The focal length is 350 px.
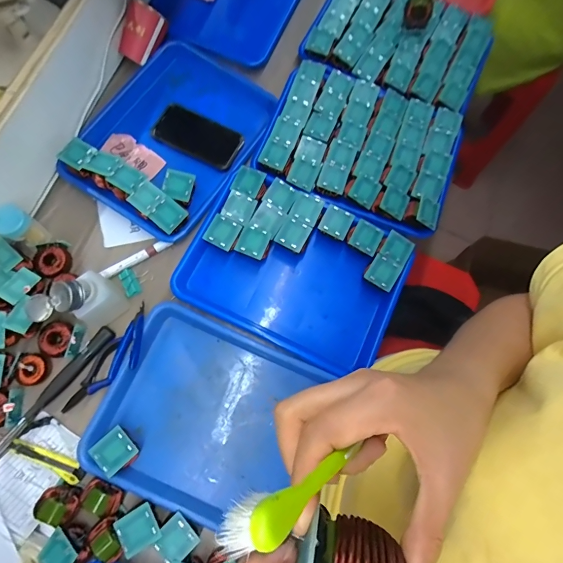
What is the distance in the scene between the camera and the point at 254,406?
0.524 metres

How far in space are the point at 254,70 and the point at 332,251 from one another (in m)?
0.389

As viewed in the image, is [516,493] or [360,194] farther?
[360,194]

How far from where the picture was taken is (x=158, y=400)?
525 mm

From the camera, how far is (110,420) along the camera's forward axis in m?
0.500

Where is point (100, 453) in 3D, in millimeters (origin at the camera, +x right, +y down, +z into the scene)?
(-235, 223, 455)

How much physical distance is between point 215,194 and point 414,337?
546 millimetres

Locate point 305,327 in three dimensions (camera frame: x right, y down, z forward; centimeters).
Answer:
(3.9, 7.3, 55.3)

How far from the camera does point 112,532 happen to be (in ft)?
1.439

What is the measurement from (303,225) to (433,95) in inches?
15.11

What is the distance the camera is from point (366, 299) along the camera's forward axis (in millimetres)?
559

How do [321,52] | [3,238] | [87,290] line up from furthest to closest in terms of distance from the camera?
[321,52]
[3,238]
[87,290]

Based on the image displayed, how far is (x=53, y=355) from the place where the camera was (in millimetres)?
507

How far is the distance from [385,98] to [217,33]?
0.367m

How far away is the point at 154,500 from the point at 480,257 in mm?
1086

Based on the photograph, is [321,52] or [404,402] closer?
[404,402]

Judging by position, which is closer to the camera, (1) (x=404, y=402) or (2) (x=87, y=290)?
(1) (x=404, y=402)

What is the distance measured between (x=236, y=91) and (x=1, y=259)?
47.9 centimetres

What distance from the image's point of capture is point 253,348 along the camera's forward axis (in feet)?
1.747

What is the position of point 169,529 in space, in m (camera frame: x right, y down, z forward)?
(-0.142, 0.315, 0.444)

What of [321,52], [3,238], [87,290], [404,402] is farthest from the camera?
[321,52]

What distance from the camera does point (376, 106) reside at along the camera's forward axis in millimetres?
647

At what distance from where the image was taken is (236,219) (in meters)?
0.546
